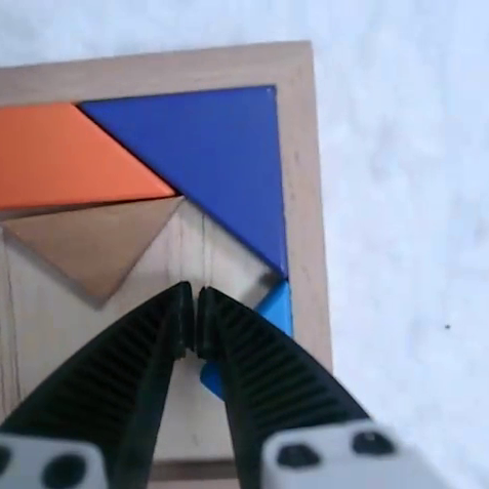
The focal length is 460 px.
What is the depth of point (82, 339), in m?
0.138
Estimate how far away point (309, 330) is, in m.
0.124
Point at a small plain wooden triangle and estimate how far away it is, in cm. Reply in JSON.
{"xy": [95, 245], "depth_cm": 13.0}
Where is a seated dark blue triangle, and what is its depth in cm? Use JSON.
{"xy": [209, 143], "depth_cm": 12.3}
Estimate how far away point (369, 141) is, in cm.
12.9
